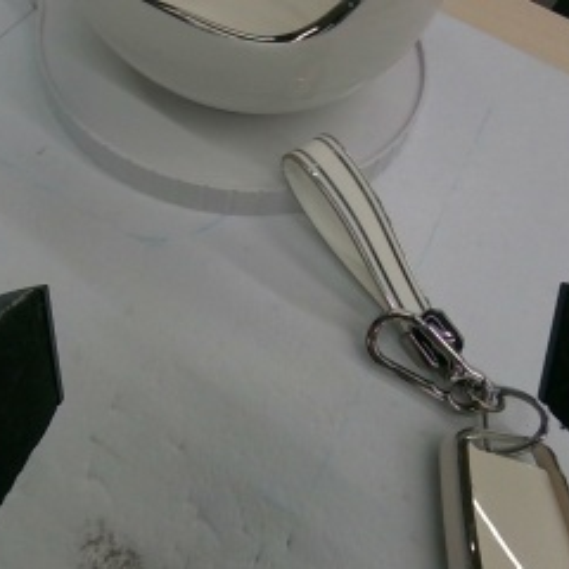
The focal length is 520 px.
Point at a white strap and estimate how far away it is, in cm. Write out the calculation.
Location: (333, 190)
Endpoints: (302, 147), (415, 311)
Size in pixels = √((415 − 302)² + (311 − 147)²) = 199 px
True size ≈ 6.7 cm
Distance from the camera = focal length × true size / size in pixels = 520 × 6.7 / 199 = 17.5 cm
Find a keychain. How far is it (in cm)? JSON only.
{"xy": [510, 515], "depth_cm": 15.0}
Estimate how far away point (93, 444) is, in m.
0.15
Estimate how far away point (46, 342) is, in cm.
9.0
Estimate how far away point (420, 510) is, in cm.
15.8
